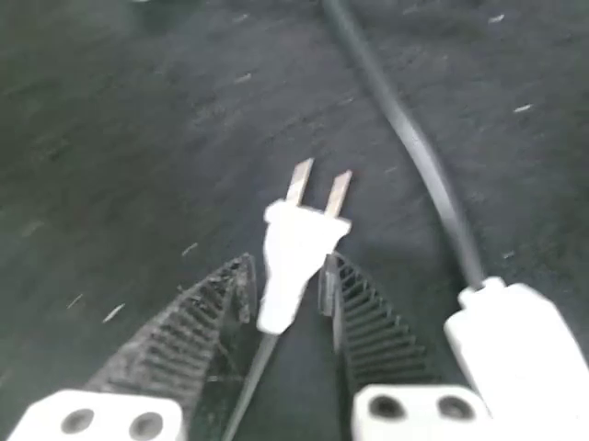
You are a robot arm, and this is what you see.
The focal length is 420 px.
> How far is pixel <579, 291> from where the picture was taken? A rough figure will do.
14 centimetres from the camera.
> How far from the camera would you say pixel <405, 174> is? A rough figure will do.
Roughly 13 centimetres.
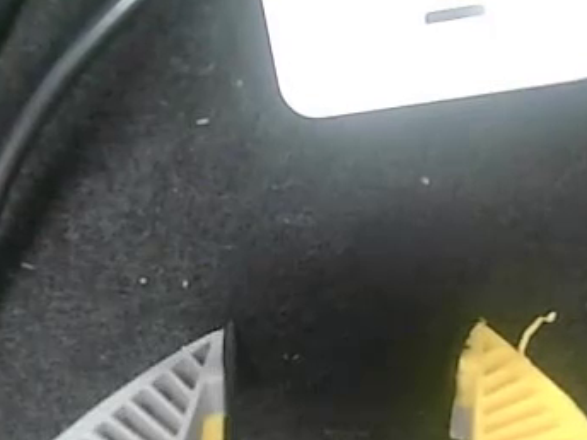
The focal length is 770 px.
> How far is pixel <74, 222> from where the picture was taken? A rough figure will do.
11 centimetres from the camera.
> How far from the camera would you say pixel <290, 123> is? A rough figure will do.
Roughly 11 centimetres.
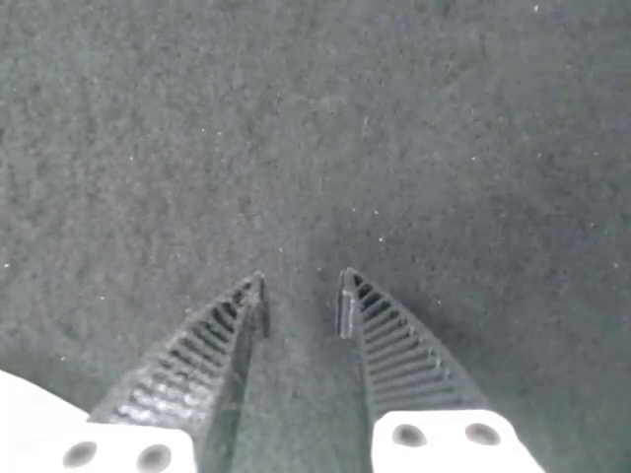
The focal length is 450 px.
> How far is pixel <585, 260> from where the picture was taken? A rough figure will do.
13 centimetres from the camera.
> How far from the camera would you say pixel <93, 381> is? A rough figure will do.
Roughly 15 centimetres.
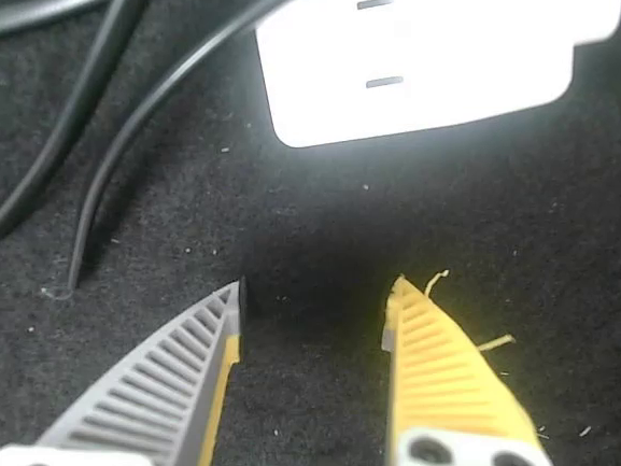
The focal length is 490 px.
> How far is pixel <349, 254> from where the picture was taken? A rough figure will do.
12 centimetres from the camera.
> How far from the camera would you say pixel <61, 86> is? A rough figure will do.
Roughly 10 centimetres.
